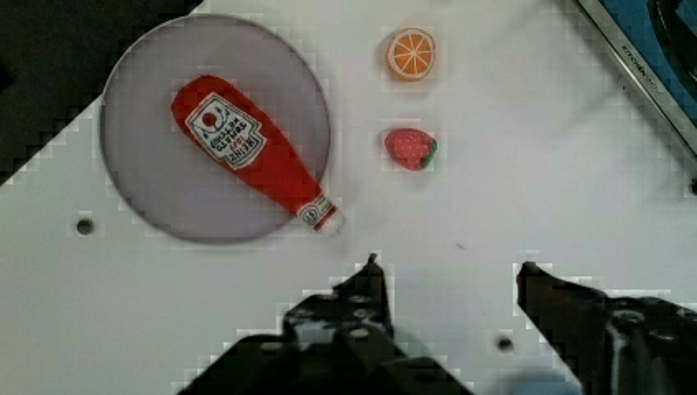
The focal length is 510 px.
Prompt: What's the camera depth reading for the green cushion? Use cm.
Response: green cushion not visible

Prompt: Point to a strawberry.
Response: 408,148

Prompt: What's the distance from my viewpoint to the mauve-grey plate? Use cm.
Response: about 52.9cm

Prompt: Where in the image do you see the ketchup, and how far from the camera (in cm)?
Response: 250,152, 48.8cm

